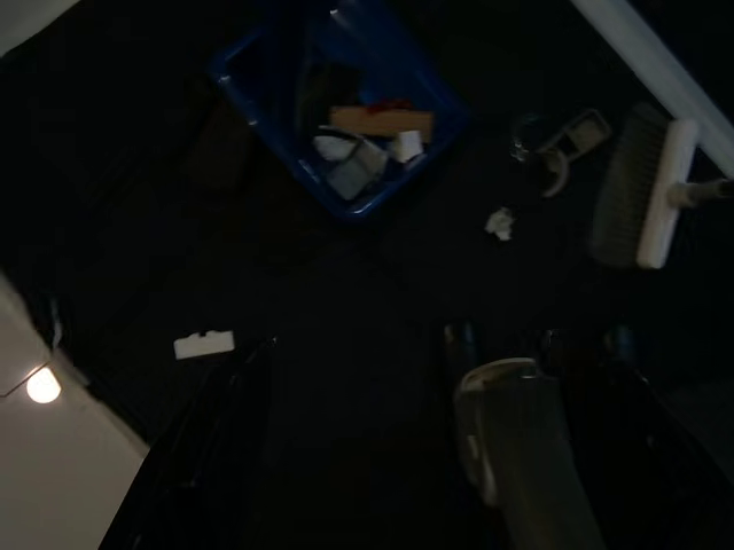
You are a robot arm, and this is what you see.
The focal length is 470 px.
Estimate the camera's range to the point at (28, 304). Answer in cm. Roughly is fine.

61 cm.

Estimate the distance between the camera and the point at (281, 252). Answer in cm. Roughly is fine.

61 cm.

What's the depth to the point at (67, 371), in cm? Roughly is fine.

61 cm.

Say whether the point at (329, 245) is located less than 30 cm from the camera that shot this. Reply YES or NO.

NO.

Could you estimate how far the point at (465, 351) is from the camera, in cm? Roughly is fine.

59 cm.

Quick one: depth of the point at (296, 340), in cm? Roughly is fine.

61 cm.

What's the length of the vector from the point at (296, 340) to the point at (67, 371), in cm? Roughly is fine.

31 cm.

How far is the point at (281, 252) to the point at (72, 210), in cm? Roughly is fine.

28 cm.

